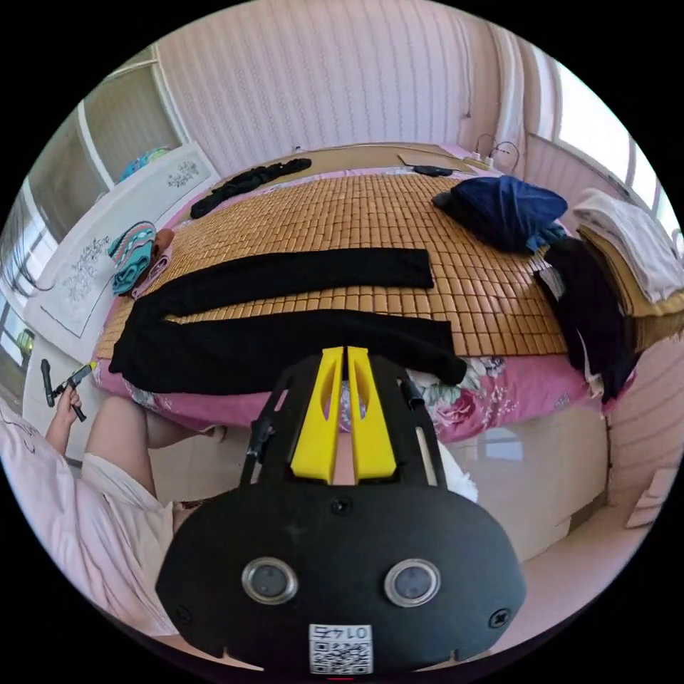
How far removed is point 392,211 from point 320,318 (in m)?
0.42

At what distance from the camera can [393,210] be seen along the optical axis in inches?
19.14

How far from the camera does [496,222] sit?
0.32 meters

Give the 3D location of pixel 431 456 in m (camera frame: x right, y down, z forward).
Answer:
(0.031, 0.038, 0.061)

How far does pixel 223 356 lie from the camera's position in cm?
34.0

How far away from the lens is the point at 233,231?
584mm

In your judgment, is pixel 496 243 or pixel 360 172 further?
pixel 360 172

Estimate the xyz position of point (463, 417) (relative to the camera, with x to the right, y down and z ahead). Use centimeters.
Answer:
(17.9, 10.1, 25.4)

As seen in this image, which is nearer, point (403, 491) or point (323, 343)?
point (403, 491)

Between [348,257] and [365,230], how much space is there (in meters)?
0.12

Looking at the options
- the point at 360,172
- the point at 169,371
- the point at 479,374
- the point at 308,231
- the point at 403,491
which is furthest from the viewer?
the point at 360,172

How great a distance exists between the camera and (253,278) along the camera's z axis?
0.42 m

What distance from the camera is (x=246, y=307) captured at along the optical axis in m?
0.39

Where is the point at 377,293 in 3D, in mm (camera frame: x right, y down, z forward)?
(64, -103, 353)

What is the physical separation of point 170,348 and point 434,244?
669mm

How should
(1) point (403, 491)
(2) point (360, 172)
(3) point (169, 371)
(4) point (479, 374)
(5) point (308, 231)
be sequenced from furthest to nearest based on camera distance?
(2) point (360, 172) > (5) point (308, 231) > (3) point (169, 371) > (4) point (479, 374) > (1) point (403, 491)

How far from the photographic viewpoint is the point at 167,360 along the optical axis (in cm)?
36.0

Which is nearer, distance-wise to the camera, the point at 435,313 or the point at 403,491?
the point at 403,491

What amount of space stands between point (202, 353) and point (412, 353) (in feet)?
1.31

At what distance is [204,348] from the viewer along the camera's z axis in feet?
1.17

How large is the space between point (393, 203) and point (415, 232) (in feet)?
0.59

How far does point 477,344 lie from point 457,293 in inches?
4.18

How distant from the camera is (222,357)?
0.34 meters
